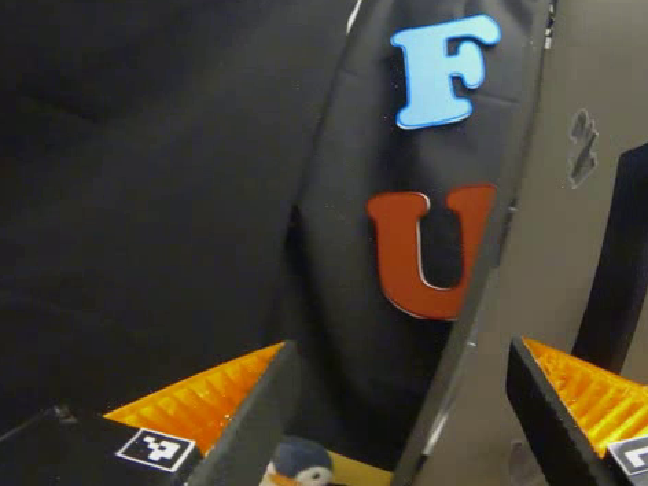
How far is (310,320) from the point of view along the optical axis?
0.891 metres

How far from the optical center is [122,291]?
2.044ft

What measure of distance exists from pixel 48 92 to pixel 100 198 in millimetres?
176

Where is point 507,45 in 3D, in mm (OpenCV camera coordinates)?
(370, -455, 774)

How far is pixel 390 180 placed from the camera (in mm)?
854

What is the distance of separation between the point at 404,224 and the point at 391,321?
0.702ft

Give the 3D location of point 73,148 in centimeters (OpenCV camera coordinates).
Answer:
(-33.6, -11.4, 50.4)

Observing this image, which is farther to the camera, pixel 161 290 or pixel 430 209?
pixel 430 209

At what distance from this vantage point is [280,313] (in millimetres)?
913

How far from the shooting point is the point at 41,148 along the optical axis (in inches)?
18.32

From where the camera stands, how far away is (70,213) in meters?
0.525

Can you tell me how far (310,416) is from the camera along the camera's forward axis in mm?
904

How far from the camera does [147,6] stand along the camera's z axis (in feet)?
1.663

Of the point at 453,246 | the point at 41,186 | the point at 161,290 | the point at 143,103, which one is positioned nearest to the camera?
the point at 41,186

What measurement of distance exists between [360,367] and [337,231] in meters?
0.312

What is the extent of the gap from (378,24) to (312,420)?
1.002m

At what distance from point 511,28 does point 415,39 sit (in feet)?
0.705

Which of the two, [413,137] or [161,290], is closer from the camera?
[161,290]

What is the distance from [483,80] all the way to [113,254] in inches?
29.97

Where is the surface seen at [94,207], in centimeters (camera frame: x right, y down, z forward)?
(-32.0, -3.5, 55.4)

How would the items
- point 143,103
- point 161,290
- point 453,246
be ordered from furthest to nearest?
1. point 453,246
2. point 161,290
3. point 143,103

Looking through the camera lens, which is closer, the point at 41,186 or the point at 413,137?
the point at 41,186

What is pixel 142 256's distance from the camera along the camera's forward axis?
64.1 cm
